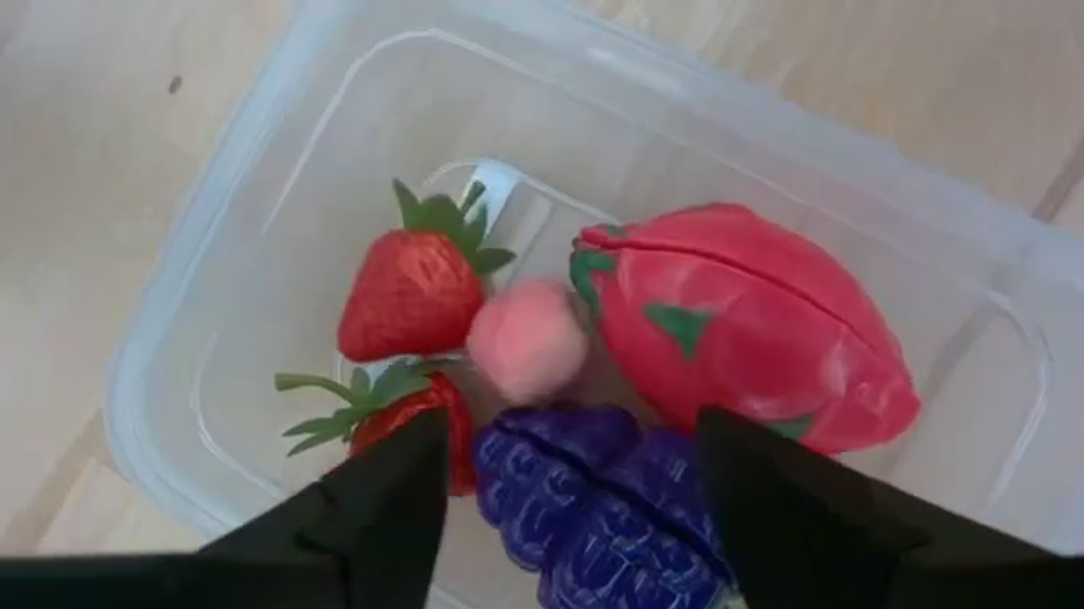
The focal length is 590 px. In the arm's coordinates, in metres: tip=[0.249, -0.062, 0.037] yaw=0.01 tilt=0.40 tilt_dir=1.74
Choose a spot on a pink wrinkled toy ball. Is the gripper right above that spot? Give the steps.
Pink wrinkled toy ball: at (526, 338)
Going straight down, the gripper lands at: (577, 426)
Gap right in the picture ≈ -0.011 m
Gap up in the picture ≈ 0.019 m
Picture right, in the arm's axes = (cos(yaw), sin(yaw)) = (cos(0.01), sin(0.01)) = (1.000, 0.010)
Picture up, in the arm's axes = (-sin(yaw), cos(yaw)) = (-0.010, 1.000)
Move = gap right × picture right + gap up × picture up = -0.011 × (1.000, 0.010) + 0.019 × (-0.010, 1.000) = (-0.011, 0.019) m
New position = tip + move = (0.249, -0.062) + (-0.011, 0.019) = (0.238, -0.043) m
Distance to move = √((-0.011)² + 0.019²) = 0.022 m
Lined up (within 0.02 m)? 0.022 ≥ 0.02, so no
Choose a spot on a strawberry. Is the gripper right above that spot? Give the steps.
Strawberry: at (416, 292)
Going straight down, the gripper lands at: (577, 426)
Gap right in the picture ≈ -0.036 m
Gap up in the picture ≈ 0.029 m
Picture right, in the arm's axes = (cos(yaw), sin(yaw)) = (cos(0.01), sin(0.01)) = (1.000, 0.010)
Picture up, in the arm's axes = (-sin(yaw), cos(yaw)) = (-0.010, 1.000)
Move = gap right × picture right + gap up × picture up = -0.036 × (1.000, 0.010) + 0.029 × (-0.010, 1.000) = (-0.036, 0.029) m
New position = tip + move = (0.249, -0.062) + (-0.036, 0.029) = (0.213, -0.033) m
Distance to move = √((-0.036)² + 0.029²) = 0.046 m
Lined up (within 0.02 m)? 0.046 ≥ 0.02, so no
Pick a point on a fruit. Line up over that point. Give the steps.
Fruit: at (741, 325)
Going straight down, the gripper lands at: (577, 426)
Gap right in the picture ≈ 0.029 m
Gap up in the picture ≈ 0.021 m
Picture right, in the arm's axes = (cos(yaw), sin(yaw)) = (cos(0.01), sin(0.01)) = (1.000, 0.010)
Picture up, in the arm's axes = (-sin(yaw), cos(yaw)) = (-0.010, 1.000)
Move = gap right × picture right + gap up × picture up = 0.029 × (1.000, 0.010) + 0.021 × (-0.010, 1.000) = (0.029, 0.021) m
New position = tip + move = (0.249, -0.062) + (0.029, 0.021) = (0.278, -0.041) m
Distance to move = √(0.029² + 0.021²) = 0.036 m
Lined up already (within 0.02 m)? 0.036 ≥ 0.02, so no
